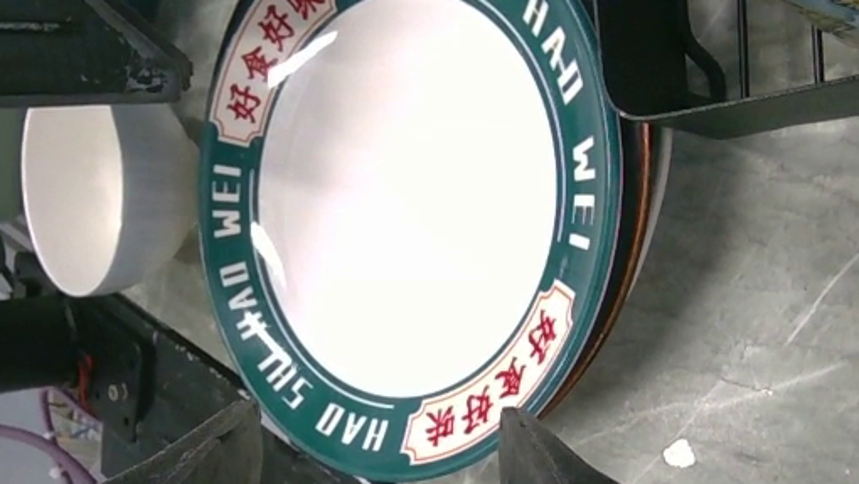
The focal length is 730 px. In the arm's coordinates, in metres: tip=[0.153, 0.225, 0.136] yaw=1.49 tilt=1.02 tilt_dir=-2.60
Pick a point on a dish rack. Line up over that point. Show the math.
Dish rack: pixel (716, 110)
Where the gripper would land: (588, 370)
Gap right in the picture ≈ 0.041 m
Gap up in the picture ≈ 0.066 m
Picture right, in the arm's axes = (cos(yaw), sin(yaw)) = (cos(1.49), sin(1.49)) = (0.081, 0.997)
Picture up, in the arm's axes = (-sin(yaw), cos(yaw)) = (-0.997, 0.081)
Move = gap right * picture right + gap up * picture up = 0.041 * (0.081, 0.997) + 0.066 * (-0.997, 0.081) = (-0.062, 0.046) m
Goal = tip + move = (0.153, 0.225) + (-0.062, 0.046) = (0.091, 0.271) m
Distance to move = sqrt((-0.062)^2 + 0.046^2) = 0.077 m
Lined up to begin with (within 0.02 m)? 0.077 >= 0.02, so no
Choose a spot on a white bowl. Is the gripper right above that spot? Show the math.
White bowl: pixel (137, 179)
Where the gripper would land: (588, 370)
Gap right in the picture ≈ -0.219 m
Gap up in the picture ≈ 0.067 m
Picture right, in the arm's axes = (cos(yaw), sin(yaw)) = (cos(1.49), sin(1.49)) = (0.081, 0.997)
Picture up, in the arm's axes = (-sin(yaw), cos(yaw)) = (-0.997, 0.081)
Move = gap right * picture right + gap up * picture up = -0.219 * (0.081, 0.997) + 0.067 * (-0.997, 0.081) = (-0.085, -0.213) m
Goal = tip + move = (0.153, 0.225) + (-0.085, -0.213) = (0.068, 0.012) m
Distance to move = sqrt((-0.085)^2 + (-0.213)^2) = 0.229 m
Lined up (within 0.02 m)? 0.229 >= 0.02, so no
